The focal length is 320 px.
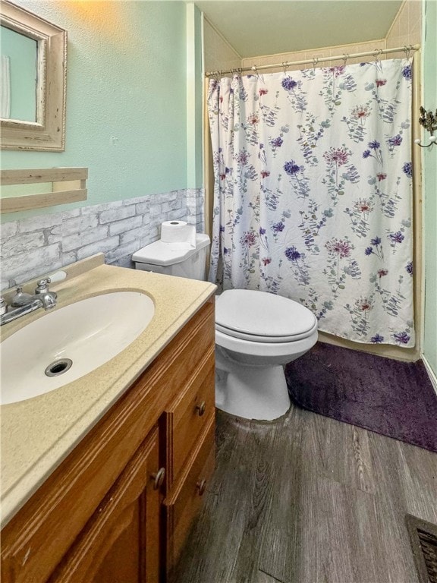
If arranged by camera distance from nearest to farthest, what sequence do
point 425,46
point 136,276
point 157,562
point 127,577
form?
point 127,577 → point 157,562 → point 136,276 → point 425,46

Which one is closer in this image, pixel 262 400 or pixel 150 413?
pixel 150 413

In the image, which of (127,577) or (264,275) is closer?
(127,577)

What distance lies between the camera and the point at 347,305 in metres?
2.04

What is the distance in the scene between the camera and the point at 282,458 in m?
1.35

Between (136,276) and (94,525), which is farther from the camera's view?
(136,276)

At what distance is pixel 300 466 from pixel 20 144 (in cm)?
149

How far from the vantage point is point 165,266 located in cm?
143

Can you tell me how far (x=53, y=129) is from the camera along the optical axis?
3.30 feet

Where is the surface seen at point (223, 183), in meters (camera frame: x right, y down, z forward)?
(0.03, -0.70, 2.09)

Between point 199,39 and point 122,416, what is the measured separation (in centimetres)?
210

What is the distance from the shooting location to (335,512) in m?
1.14

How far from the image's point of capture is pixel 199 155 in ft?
6.44

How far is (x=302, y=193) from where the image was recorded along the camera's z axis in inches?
77.2

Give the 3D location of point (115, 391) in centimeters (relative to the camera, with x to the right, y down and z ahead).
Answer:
(-18, 17, 56)

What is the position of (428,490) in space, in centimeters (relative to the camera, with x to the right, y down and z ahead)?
(78, 74, 120)

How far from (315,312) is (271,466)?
1.10 meters

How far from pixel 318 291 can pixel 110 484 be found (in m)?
1.77

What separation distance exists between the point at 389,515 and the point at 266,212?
5.26ft

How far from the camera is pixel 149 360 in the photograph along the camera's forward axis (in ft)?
2.14

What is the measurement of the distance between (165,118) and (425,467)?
1.97m

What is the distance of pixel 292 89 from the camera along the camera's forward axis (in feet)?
6.03

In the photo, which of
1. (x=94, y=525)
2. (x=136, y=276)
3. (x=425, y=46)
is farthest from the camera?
(x=425, y=46)
